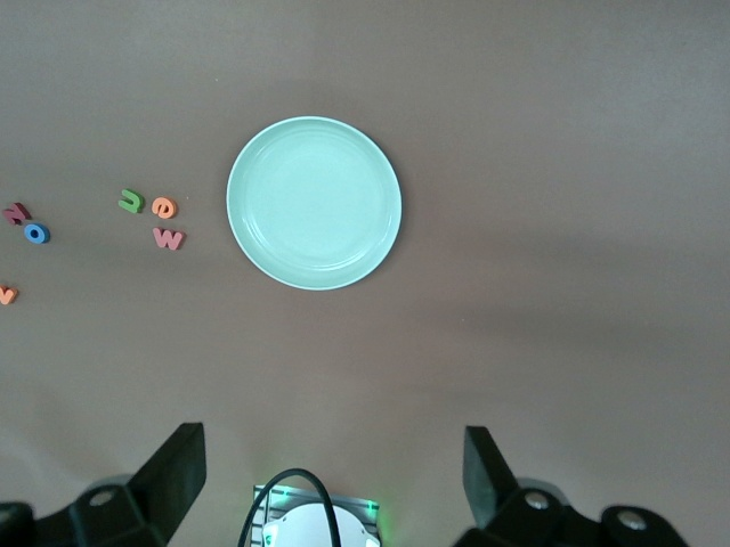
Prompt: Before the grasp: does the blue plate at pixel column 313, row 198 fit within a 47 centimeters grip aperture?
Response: Yes.

